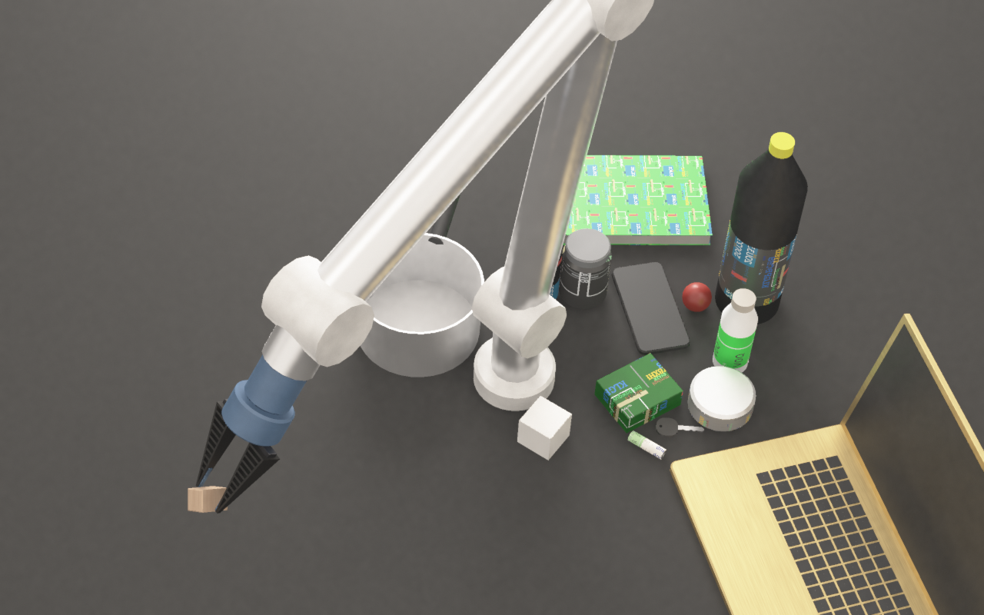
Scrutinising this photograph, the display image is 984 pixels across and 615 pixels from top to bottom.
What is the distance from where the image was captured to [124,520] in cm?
235.6

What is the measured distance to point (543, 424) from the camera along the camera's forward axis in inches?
94.93

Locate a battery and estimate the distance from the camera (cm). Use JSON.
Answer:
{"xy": [646, 444], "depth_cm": 244.1}

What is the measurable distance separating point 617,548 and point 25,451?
75.2cm

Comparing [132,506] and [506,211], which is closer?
[132,506]

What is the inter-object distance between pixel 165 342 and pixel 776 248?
31.80 inches

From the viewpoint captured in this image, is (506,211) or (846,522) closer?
(846,522)

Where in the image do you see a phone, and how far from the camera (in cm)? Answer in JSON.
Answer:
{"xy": [650, 308], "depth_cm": 258.7}

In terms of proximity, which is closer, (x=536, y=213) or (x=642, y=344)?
(x=536, y=213)

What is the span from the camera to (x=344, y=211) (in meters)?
2.686

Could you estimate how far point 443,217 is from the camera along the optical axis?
2554mm

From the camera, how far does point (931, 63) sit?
292.0 cm

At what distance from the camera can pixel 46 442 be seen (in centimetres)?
242.4

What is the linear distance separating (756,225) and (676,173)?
31.3 cm

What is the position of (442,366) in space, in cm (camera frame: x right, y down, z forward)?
(-6.5, 7.7, 250.3)

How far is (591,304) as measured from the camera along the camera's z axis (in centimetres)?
258.1

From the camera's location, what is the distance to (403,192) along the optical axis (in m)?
2.008

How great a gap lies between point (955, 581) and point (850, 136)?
802mm

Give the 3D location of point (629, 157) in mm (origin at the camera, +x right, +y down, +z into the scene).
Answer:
(197, -215, 2744)
